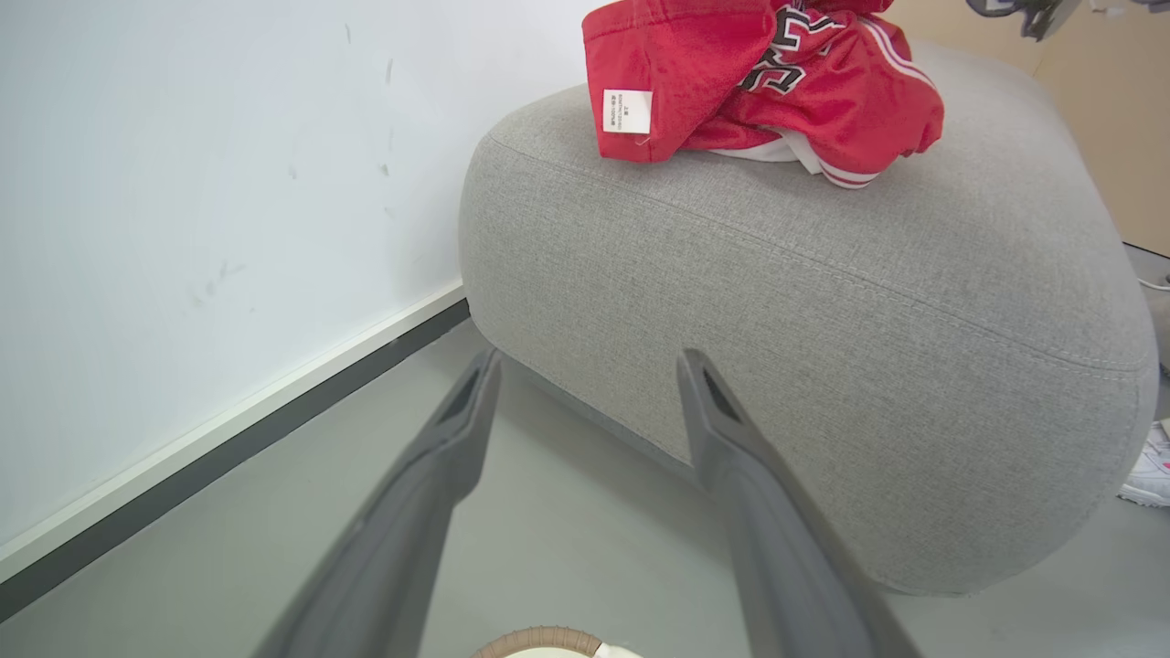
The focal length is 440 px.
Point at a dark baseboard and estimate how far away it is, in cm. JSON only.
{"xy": [244, 444], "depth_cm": 46.8}
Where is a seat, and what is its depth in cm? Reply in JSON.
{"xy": [824, 302], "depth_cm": 27.9}
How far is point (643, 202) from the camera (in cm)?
32.6
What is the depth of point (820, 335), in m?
0.282
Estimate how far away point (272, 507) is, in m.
0.446
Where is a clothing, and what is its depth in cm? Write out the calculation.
Location: (760, 82)
Edges: (589, 94), (939, 94)
Apparent size = 939 - 589 = 350 px
Physical size ≈ 23.1 cm
Depth = focal length · physical size / apparent size = 440 · 23.1 / 350 = 29.0 cm
